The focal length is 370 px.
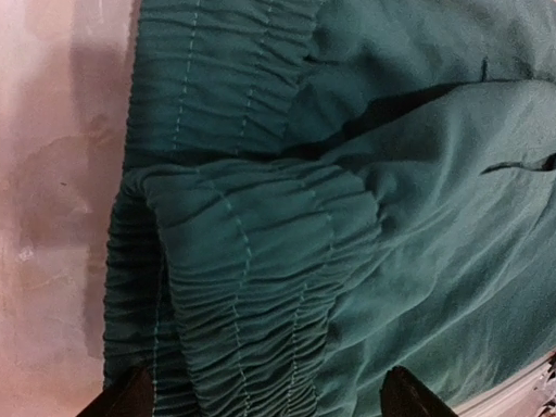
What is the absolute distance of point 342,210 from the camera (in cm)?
9.4

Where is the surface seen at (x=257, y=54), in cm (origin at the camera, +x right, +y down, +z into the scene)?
(-0.5, -4.1, 9.3)

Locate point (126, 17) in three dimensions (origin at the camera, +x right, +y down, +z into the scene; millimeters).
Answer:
(-47, -59, 98)

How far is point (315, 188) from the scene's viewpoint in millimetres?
92

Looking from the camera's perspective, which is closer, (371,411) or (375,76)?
(375,76)

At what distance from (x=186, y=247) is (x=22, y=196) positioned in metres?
0.07

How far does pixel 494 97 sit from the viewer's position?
0.12 meters

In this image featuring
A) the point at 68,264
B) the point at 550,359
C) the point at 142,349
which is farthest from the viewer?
the point at 550,359

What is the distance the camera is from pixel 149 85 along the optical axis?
0.09 m

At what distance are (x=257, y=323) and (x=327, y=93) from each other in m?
0.07

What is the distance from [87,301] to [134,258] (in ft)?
0.19

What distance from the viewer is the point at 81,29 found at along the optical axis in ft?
0.31

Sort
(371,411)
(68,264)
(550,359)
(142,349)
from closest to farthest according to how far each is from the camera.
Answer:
(142,349) < (68,264) < (371,411) < (550,359)

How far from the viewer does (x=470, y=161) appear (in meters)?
0.12

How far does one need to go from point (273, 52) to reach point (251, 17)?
0.01 m

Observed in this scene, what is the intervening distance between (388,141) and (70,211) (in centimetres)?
10.8

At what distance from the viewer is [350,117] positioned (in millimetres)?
115

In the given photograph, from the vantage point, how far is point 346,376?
0.14m

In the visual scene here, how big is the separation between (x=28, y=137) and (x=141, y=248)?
0.185ft

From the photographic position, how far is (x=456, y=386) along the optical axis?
0.21 m

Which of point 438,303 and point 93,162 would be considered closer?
point 93,162

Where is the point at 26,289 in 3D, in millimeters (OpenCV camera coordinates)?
(-97, 32, 119)
